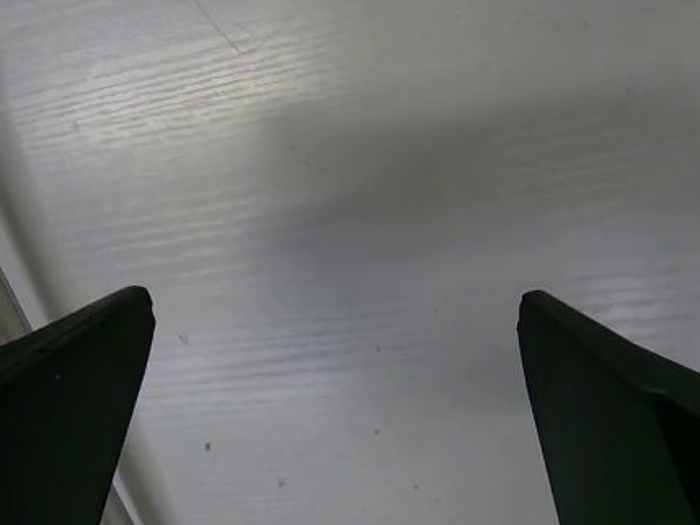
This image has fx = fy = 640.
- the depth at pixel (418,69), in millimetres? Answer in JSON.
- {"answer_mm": 179}
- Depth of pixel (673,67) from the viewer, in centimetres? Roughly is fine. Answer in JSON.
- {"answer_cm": 17}
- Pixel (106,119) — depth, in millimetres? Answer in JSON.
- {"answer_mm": 191}
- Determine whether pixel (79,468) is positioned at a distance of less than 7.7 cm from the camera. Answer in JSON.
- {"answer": false}
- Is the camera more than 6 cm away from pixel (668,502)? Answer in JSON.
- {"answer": true}
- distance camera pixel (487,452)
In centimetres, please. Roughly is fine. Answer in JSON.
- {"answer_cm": 21}
